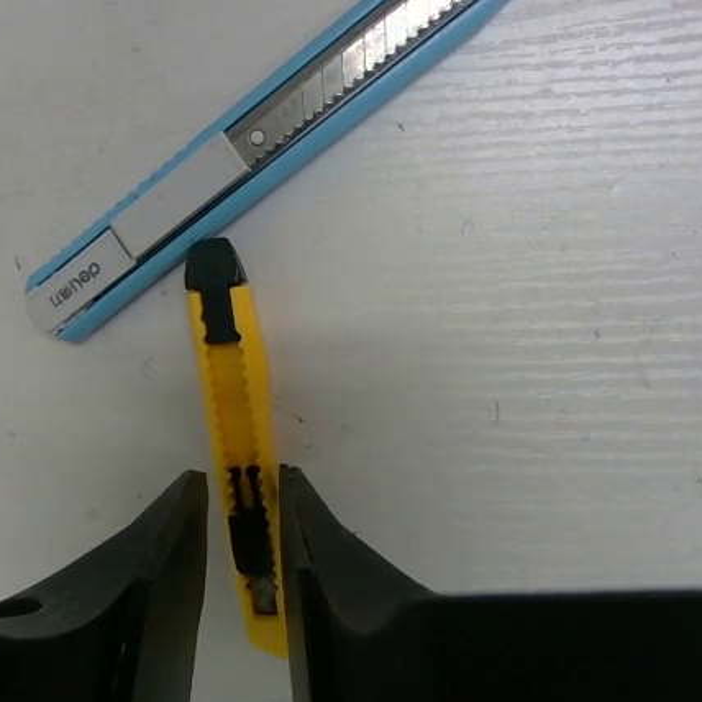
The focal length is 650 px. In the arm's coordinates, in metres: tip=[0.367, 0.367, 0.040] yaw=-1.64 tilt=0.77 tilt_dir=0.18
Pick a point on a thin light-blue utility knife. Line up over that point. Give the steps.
Thin light-blue utility knife: pixel (384, 41)
Where the gripper would land: (243, 482)
Gap right in the picture ≈ 0.032 m
Gap up in the picture ≈ 0.092 m
Picture right, in the arm's axes = (cos(yaw), sin(yaw)) = (cos(-1.64), sin(-1.64)) = (-0.069, -0.998)
Picture up, in the arm's axes = (-sin(yaw), cos(yaw)) = (0.998, -0.069)
Move = gap right × picture right + gap up × picture up = 0.032 × (-0.069, -0.998) + 0.092 × (0.998, -0.069) = (0.090, -0.038) m
New position = tip + move = (0.367, 0.367) + (0.090, -0.038) = (0.457, 0.329) m
Distance to move = √(0.090² + (-0.038)²) = 0.098 m
Lined up before the move (within 0.02 m)? 0.098 ≥ 0.02, so no
